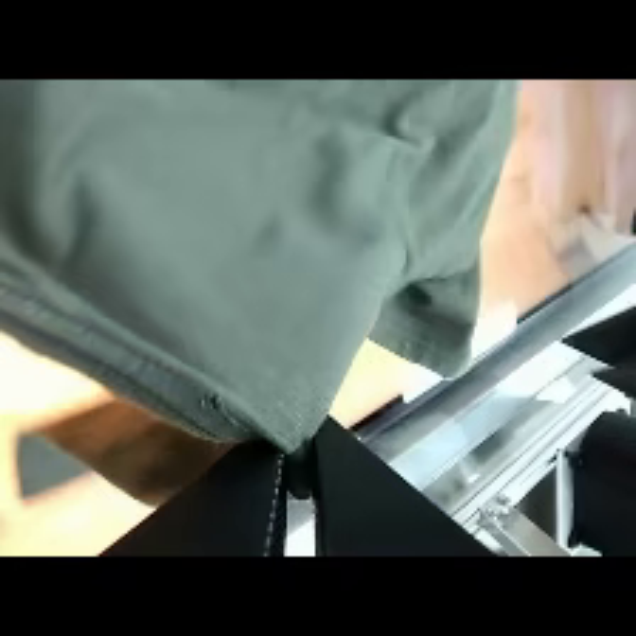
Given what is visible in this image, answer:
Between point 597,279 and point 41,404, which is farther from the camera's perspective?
point 597,279

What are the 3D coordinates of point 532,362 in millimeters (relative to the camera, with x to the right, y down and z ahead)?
(211, 30, 610)

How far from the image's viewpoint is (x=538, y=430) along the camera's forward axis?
64.8 cm

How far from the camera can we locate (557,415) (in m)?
0.664

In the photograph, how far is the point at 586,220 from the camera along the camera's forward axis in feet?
2.124

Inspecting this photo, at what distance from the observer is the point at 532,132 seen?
551 millimetres

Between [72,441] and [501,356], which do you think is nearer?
[72,441]

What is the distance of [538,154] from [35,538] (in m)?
0.471

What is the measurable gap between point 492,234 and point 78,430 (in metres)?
0.361

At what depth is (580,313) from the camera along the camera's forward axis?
66.3 cm

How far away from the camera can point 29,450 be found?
33.1 cm

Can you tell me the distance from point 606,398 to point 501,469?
0.168 metres

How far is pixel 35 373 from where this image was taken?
32.3 cm

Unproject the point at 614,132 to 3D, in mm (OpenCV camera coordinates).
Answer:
(299, -185, 641)

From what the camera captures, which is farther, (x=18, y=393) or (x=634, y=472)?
(x=634, y=472)

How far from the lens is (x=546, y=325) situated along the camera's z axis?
637 mm

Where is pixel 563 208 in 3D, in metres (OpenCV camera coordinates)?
(0.241, -0.109, 0.614)

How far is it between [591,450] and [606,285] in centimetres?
17.0

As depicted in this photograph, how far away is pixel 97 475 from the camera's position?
14.17 inches

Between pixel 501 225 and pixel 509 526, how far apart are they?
0.243 metres

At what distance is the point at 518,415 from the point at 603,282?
187mm
